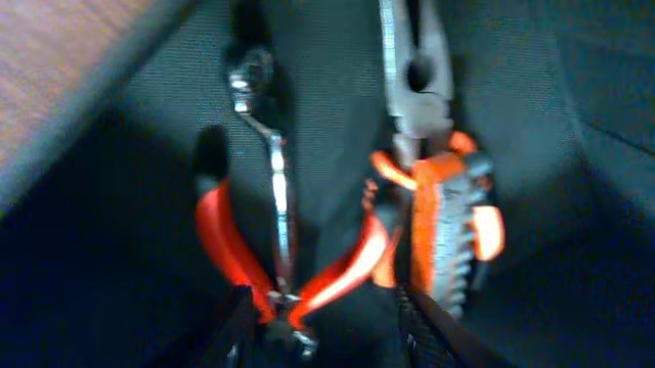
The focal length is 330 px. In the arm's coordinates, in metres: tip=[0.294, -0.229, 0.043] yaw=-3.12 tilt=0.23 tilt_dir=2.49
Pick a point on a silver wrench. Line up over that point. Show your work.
Silver wrench: at (273, 175)
Spot straight below the gripper: (304, 198)
Gap right in the picture ≈ -0.012 m
Gap up in the picture ≈ 0.014 m
Picture right, in the arm's axes = (cos(yaw), sin(yaw)) = (cos(-3.12), sin(-3.12)) = (-1.000, -0.022)
Picture up, in the arm's axes = (-sin(yaw), cos(yaw)) = (0.022, -1.000)
Move = gap right · picture right + gap up · picture up = -0.012 · (-1.000, -0.022) + 0.014 · (0.022, -1.000) = (0.012, -0.014) m
New position = tip + move = (0.294, -0.229) + (0.012, -0.014) = (0.306, -0.243) m
Distance to move = √(0.012² + (-0.014)²) = 0.018 m
Lined up before the move (within 0.02 m)? 0.018 < 0.02, so yes
